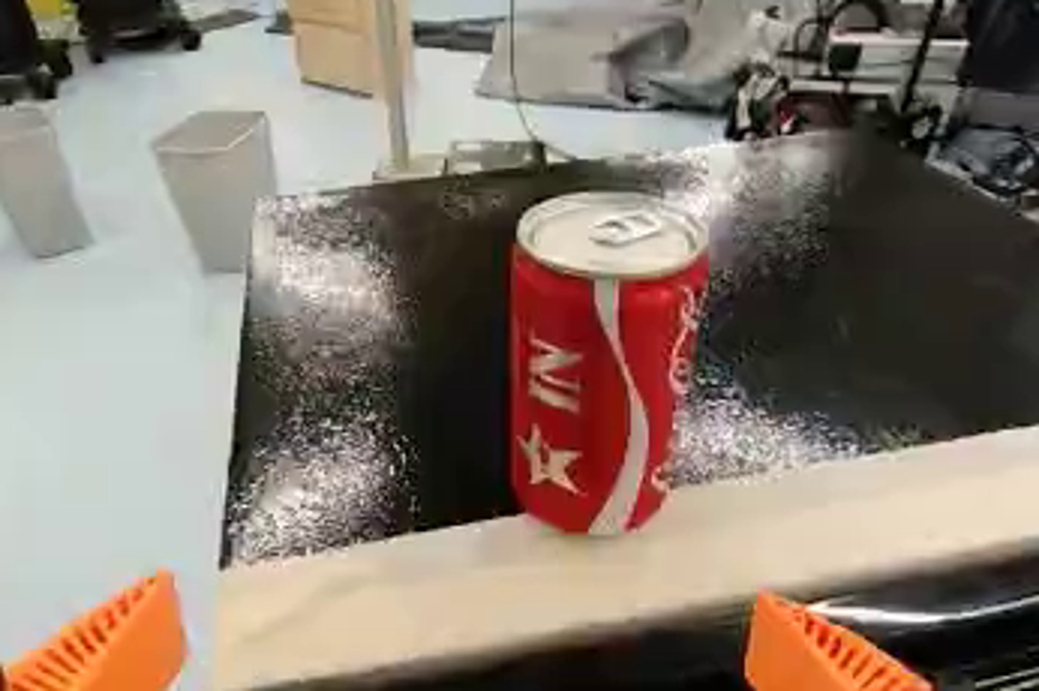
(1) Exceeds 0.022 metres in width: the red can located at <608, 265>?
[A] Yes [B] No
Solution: [A]
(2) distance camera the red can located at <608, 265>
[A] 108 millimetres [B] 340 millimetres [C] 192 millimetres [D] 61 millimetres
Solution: [C]
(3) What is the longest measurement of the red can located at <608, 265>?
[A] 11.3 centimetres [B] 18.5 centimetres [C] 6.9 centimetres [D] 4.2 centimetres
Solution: [A]
